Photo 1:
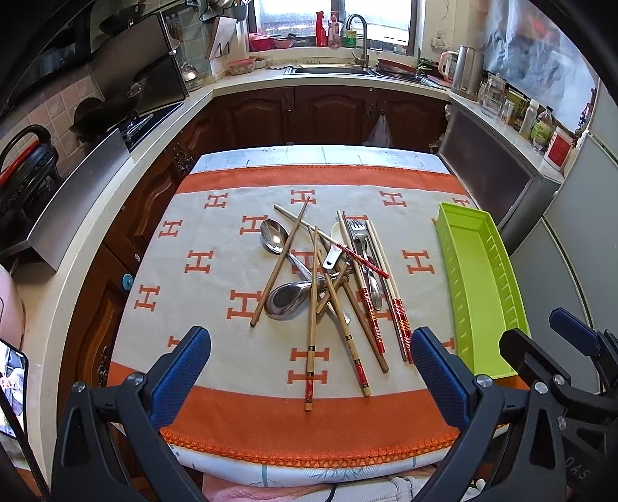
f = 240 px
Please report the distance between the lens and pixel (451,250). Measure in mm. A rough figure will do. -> Depth: 313 mm.
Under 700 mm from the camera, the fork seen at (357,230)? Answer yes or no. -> Yes
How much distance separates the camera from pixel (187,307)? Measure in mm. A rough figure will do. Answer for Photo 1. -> That's 309 mm.
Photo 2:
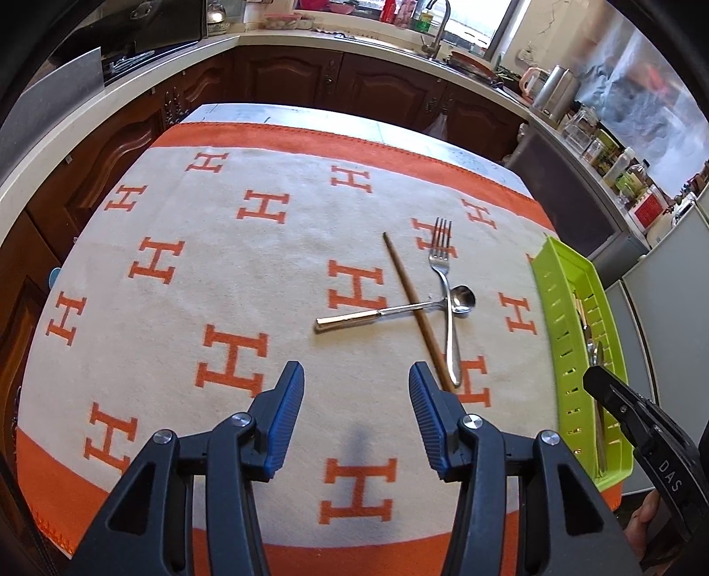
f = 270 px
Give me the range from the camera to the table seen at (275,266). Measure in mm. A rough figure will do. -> I'd estimate 208 mm.
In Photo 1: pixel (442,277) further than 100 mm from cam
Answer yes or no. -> Yes
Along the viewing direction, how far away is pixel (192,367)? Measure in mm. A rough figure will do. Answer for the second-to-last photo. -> Around 88 mm.
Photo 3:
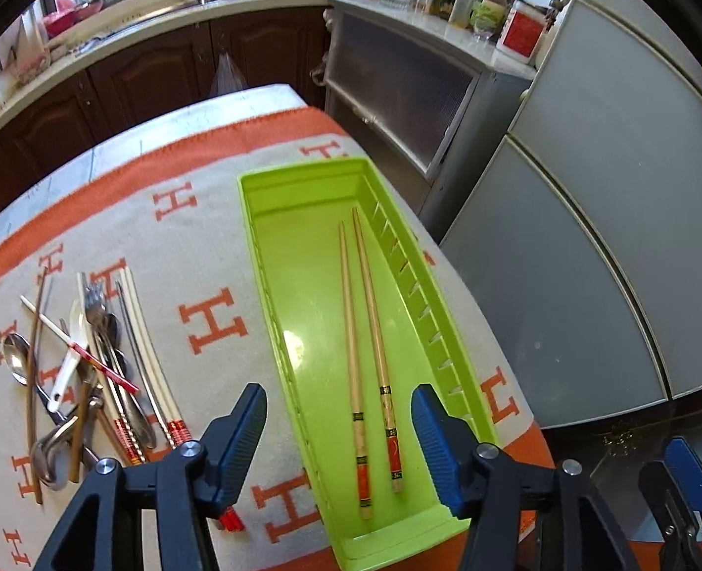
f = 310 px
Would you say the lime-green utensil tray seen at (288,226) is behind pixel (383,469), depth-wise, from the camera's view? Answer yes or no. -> Yes
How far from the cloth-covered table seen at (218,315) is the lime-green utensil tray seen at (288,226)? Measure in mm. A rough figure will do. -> I get 100 mm.
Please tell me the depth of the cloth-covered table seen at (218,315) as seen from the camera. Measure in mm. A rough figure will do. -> Its depth is about 221 mm.
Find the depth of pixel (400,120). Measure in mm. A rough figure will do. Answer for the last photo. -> Close to 675 mm.
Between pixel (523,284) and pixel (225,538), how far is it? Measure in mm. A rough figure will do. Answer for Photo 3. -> About 636 mm.
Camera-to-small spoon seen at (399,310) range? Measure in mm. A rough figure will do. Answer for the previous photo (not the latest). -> Somewhere near 211 mm.
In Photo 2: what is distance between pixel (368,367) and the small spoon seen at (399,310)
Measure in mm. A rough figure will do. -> Somewhere around 53 mm.
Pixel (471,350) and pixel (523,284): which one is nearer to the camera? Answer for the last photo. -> Pixel (471,350) is nearer the lens.
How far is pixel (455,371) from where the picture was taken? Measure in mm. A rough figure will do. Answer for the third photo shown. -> I'd estimate 194 mm.
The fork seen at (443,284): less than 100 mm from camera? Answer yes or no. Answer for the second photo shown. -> No
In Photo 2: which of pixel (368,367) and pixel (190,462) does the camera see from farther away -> That's pixel (368,367).
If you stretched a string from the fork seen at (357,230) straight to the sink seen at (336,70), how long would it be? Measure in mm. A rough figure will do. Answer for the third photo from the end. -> Close to 1098 mm.
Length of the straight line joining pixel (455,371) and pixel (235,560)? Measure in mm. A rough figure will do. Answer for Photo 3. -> Roughly 209 mm.
